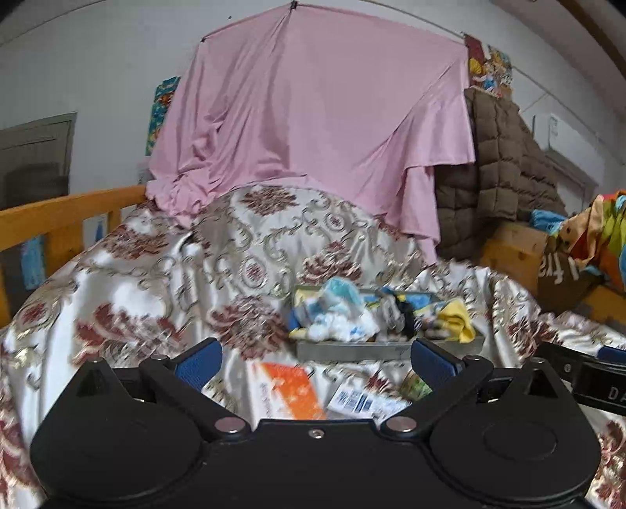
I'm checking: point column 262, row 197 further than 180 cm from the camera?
no

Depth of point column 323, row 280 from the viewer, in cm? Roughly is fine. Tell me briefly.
Point column 323, row 280 sits 72 cm from the camera.

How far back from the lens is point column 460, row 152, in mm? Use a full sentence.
Relative to the camera, point column 460, row 152 sits at a depth of 849 mm.

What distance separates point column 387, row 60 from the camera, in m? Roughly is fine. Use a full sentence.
The distance between the lens and point column 387, row 60 is 1.06 m.

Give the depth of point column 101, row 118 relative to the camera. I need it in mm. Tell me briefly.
The depth of point column 101, row 118 is 982 mm.

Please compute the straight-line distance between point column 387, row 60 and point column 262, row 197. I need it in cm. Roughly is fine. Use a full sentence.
A straight line from point column 387, row 60 to point column 262, row 197 would be 92 cm long.

